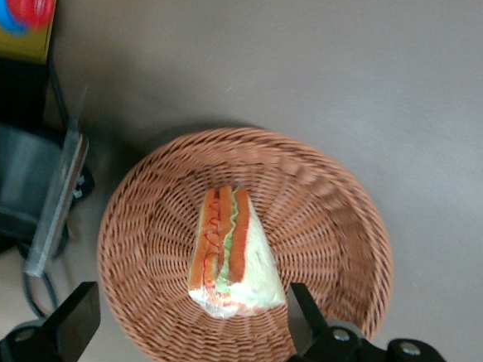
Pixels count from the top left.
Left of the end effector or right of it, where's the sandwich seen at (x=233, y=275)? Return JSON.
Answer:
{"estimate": "right"}
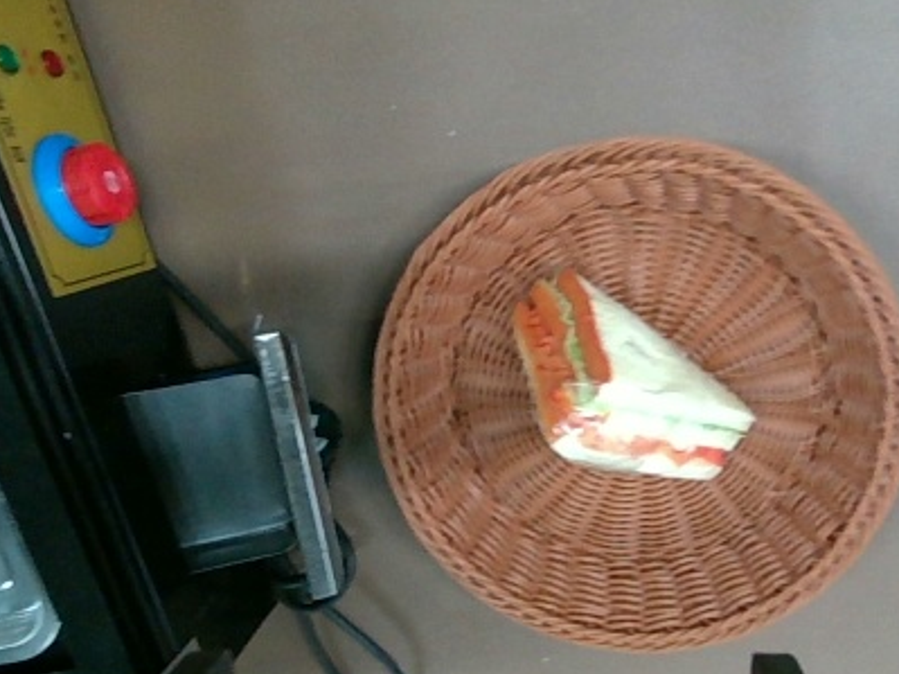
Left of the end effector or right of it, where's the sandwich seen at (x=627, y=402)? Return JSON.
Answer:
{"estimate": "right"}
